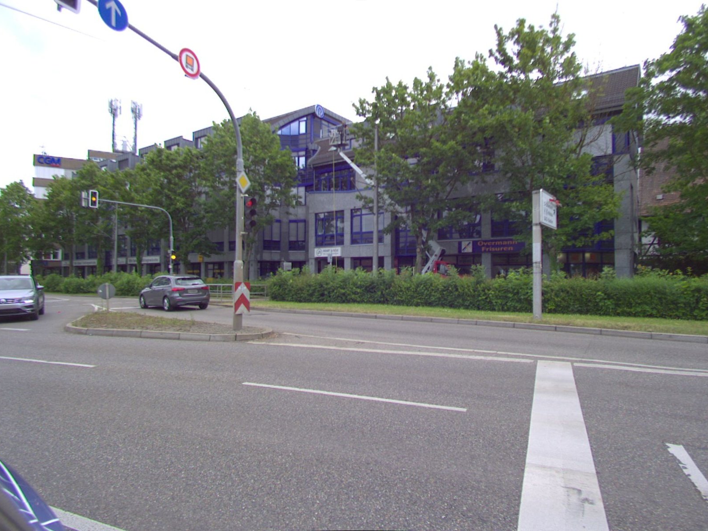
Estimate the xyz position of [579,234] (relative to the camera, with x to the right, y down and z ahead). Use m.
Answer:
(11.15, -1.50, 21.58)

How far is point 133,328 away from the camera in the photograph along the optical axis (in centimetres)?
1141

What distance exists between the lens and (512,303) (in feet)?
55.0

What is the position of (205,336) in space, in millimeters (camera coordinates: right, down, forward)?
(-3373, 1579, 10162)

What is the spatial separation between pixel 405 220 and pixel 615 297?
1626 cm

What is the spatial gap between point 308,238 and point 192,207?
10.9 metres

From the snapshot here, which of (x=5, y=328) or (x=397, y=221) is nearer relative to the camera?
(x=5, y=328)

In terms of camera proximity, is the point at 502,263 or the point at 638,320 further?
the point at 502,263

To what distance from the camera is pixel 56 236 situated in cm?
5476

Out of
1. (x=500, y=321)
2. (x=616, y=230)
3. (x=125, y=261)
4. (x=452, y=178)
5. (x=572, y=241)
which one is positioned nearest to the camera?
(x=500, y=321)

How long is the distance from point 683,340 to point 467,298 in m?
8.95

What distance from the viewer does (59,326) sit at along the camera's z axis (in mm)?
14331

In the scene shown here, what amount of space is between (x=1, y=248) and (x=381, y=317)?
76.5m

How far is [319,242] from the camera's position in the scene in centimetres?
3677

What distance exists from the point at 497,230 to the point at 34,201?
66.7 m

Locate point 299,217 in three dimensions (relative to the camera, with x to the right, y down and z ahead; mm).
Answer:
(-5212, -4565, 42853)

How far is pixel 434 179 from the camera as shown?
25.6 m

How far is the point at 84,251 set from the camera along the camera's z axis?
6174 cm

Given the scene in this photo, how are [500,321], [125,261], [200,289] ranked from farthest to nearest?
[125,261] > [200,289] > [500,321]

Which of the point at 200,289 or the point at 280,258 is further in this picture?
the point at 280,258

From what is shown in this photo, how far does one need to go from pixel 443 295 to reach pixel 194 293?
33.8ft

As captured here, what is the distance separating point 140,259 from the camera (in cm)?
4543

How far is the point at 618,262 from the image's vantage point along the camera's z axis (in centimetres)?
2380
